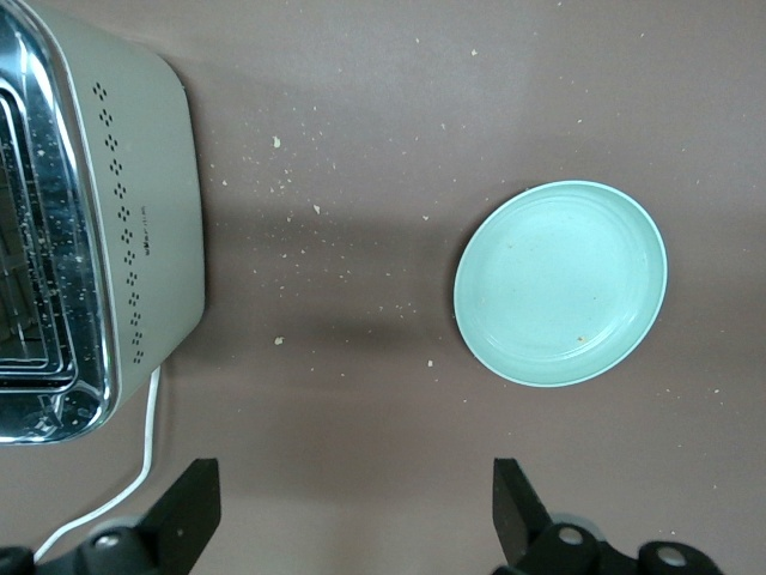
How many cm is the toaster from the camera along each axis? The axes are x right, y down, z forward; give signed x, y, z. (-15.5, -0.9, 25.1)
